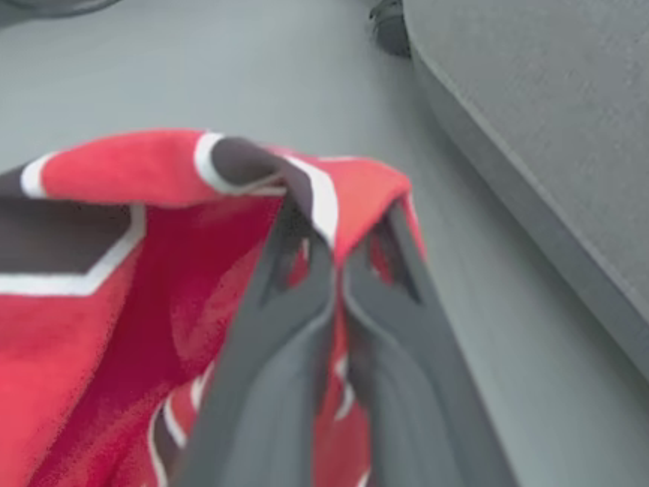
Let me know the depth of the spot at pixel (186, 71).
It's roughly 25.7 inches from the lens.
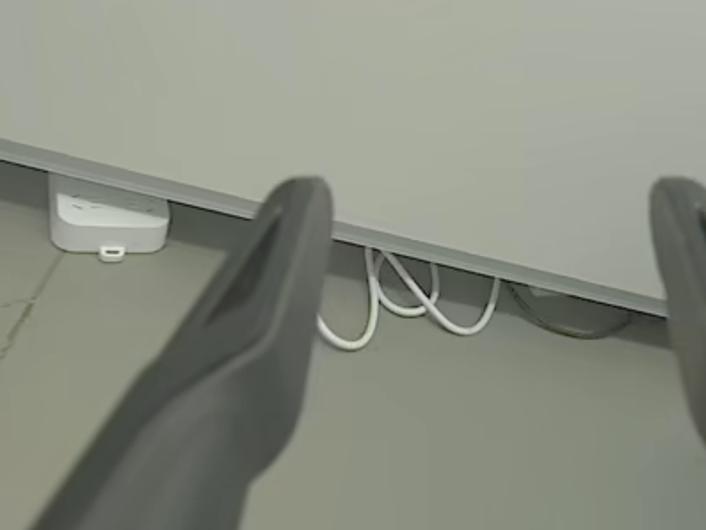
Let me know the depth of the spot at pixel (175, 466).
It's roughly 3.0 inches from the lens.
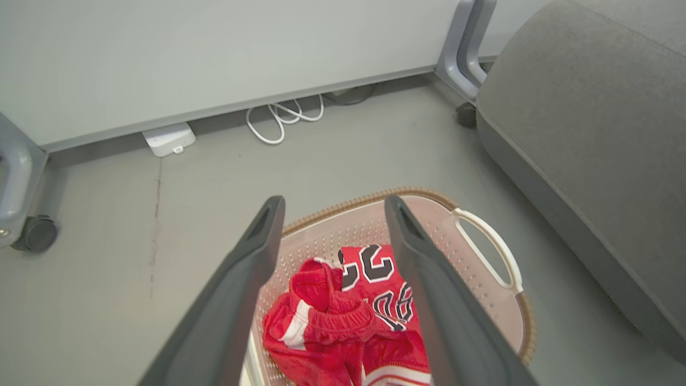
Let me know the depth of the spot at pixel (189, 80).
It's roughly 19.3 inches from the lens.
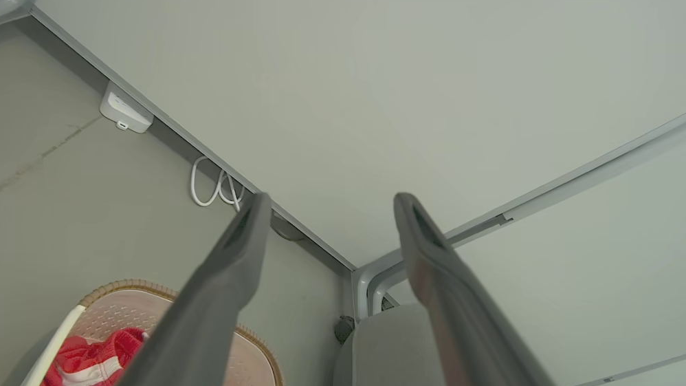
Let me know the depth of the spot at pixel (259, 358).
It's roughly 19.3 inches from the lens.
